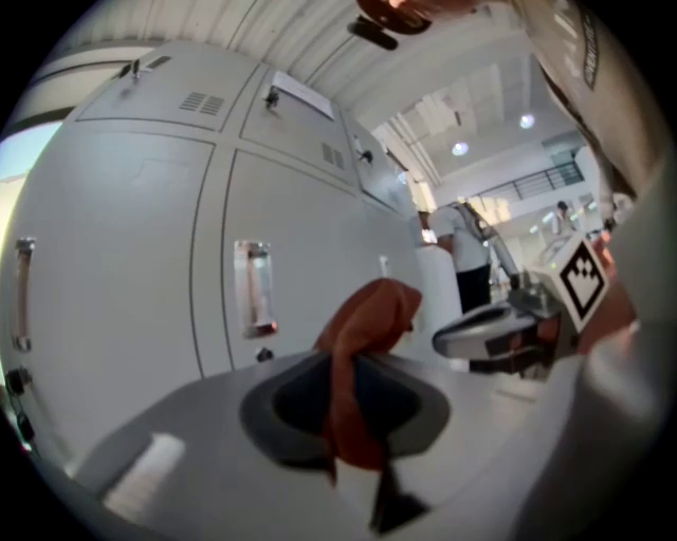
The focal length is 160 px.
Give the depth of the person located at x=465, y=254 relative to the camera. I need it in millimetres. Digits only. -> 1062
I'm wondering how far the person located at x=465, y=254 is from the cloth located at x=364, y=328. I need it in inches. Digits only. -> 54.2
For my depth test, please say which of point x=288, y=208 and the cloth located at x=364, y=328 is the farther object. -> point x=288, y=208
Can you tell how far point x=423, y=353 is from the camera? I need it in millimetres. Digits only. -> 446
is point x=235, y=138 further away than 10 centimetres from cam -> Yep
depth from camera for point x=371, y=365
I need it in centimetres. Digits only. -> 7.8
